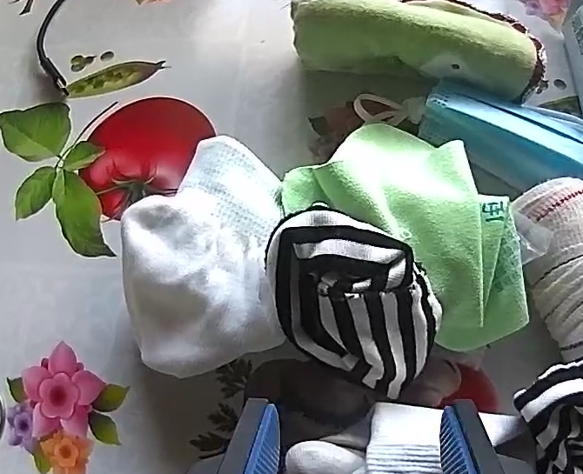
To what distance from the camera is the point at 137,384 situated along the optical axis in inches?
8.18

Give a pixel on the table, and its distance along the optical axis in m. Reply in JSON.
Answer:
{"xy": [29, 262], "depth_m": 0.229}

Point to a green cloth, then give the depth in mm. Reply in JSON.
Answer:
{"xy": [429, 227], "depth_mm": 189}

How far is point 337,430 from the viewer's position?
19.8cm

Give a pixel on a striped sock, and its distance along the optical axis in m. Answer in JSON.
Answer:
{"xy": [351, 305], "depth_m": 0.166}

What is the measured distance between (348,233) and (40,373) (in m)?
0.148

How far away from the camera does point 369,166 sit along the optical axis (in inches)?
7.93

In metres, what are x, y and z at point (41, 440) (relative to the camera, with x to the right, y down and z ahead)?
(-0.109, 0.084, 0.199)

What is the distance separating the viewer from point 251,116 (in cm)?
25.4

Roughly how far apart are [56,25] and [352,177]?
21.6 centimetres

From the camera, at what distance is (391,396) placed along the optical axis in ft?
0.636

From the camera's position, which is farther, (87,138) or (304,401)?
(87,138)

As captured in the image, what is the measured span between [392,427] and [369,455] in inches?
0.54

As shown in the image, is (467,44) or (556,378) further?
(467,44)

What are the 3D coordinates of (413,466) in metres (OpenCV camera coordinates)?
(0.037, 0.071, 0.151)

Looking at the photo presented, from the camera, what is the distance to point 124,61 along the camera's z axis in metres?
0.270

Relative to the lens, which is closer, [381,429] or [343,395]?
[381,429]

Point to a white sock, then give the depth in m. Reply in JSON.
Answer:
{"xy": [194, 279], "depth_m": 0.179}

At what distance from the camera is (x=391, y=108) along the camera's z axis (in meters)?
0.252

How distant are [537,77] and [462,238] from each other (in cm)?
9.0

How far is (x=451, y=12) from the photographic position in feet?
0.722
